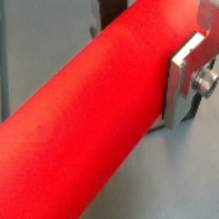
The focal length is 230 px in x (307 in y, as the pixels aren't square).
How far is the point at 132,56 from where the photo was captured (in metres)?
0.127

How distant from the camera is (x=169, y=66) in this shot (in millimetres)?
121

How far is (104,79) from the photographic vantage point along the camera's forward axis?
12.1 cm

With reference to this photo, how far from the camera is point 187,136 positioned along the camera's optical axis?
10.65 inches

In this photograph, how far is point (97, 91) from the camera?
118mm

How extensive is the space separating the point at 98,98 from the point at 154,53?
0.039 meters

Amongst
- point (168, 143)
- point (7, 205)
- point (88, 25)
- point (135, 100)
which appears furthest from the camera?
point (88, 25)

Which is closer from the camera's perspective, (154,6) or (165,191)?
(154,6)

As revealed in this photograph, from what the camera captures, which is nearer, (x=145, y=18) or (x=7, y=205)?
(x=7, y=205)

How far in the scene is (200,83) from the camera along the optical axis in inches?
4.70

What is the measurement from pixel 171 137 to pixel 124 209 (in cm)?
8.8

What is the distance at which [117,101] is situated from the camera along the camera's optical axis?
0.120m

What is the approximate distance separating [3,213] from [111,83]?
67 millimetres

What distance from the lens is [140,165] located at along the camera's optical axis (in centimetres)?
25.3

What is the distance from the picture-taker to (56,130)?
4.36 inches

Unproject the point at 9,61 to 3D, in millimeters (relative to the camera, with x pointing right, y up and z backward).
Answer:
(-137, 49, -330)

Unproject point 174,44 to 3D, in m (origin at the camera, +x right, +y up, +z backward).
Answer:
(0.039, 0.029, -0.135)

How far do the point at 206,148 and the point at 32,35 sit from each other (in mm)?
276

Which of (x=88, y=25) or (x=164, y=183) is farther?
(x=88, y=25)

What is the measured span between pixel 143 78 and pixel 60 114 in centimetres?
4.7

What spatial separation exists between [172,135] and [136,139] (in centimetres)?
14.9

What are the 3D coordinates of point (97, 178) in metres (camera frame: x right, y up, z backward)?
(-0.006, -0.028, -0.120)

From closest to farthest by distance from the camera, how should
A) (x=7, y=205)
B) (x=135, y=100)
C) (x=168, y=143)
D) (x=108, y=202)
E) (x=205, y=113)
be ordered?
(x=7, y=205), (x=135, y=100), (x=108, y=202), (x=168, y=143), (x=205, y=113)
